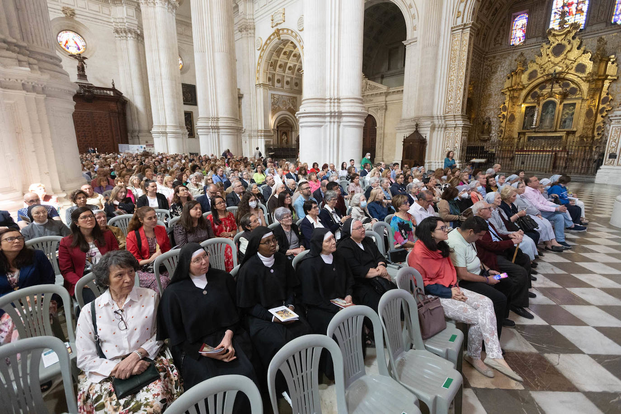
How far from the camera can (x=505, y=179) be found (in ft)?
24.5

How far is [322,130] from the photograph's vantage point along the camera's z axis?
10.1 metres

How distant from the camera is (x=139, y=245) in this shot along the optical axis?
10.2ft

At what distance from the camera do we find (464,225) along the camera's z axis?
2.78 m

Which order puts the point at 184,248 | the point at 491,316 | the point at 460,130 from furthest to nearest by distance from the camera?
the point at 460,130 > the point at 491,316 > the point at 184,248

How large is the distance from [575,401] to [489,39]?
20266 mm

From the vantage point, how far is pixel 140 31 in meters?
19.7

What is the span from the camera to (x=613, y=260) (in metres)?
4.66

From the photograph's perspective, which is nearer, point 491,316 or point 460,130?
point 491,316

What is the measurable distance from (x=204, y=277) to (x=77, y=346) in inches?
32.5

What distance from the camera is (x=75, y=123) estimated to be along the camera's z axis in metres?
17.6

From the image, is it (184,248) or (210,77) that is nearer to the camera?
(184,248)

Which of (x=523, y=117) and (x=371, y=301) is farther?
(x=523, y=117)

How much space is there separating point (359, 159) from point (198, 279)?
9272 mm

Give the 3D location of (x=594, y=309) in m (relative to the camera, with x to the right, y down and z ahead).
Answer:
(3.48, 1.25, 3.34)

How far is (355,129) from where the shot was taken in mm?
9961

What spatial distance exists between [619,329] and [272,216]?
15.2 ft

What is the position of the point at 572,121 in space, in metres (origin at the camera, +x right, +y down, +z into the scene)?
(14.08, -4.57, 14.62)

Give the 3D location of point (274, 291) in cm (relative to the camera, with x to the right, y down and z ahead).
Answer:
(-31, 74, 238)

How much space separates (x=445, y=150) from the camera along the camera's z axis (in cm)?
1309

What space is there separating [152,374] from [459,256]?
2804mm

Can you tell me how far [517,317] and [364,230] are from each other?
7.13 ft

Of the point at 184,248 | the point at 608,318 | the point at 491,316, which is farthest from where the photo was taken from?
the point at 608,318
